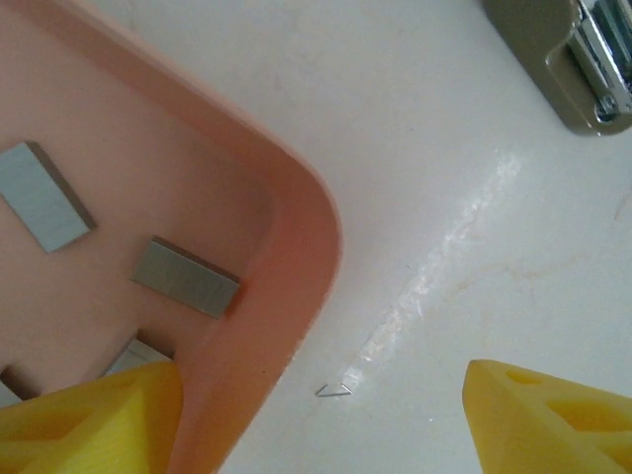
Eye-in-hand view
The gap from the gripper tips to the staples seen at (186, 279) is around 4.6cm.
